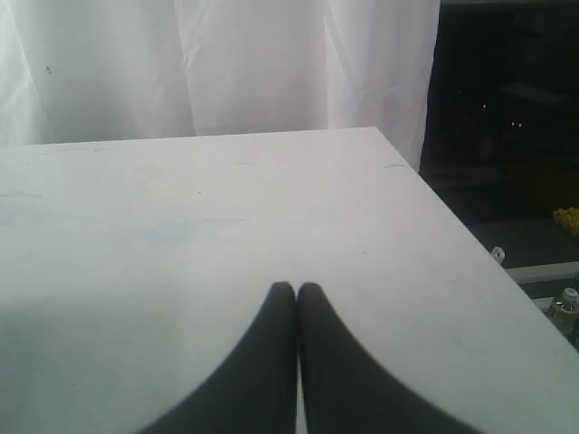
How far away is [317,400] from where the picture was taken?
6.5 centimetres

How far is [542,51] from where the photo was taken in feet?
4.866

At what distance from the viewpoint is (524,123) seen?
1.661 meters

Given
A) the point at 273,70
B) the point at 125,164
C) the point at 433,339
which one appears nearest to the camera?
the point at 433,339

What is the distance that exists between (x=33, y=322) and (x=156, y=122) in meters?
0.478

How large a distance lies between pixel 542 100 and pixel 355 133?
1.183 m

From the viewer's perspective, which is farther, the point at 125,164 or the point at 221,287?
the point at 125,164

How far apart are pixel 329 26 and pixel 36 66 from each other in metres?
0.472

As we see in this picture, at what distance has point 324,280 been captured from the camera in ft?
1.359

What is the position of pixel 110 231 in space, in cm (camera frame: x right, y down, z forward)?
(-19.0, 3.5, 48.1)

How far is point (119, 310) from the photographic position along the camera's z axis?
378mm

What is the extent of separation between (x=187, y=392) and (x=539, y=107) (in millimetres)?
1691

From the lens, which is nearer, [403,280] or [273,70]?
[403,280]

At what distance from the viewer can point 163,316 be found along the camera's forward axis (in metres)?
0.373

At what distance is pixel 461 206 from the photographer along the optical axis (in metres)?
2.032

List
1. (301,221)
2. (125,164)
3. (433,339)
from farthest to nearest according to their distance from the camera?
(125,164)
(301,221)
(433,339)

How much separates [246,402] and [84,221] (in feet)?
1.595

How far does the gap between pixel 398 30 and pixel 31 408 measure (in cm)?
71.7

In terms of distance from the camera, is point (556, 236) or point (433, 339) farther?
point (556, 236)

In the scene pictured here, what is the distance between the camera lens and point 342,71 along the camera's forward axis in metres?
0.775

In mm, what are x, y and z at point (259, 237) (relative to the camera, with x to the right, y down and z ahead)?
(-31, 41, 474)

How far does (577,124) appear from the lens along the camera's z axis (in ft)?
5.535

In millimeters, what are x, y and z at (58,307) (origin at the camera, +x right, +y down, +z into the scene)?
(-194, 92, 380)
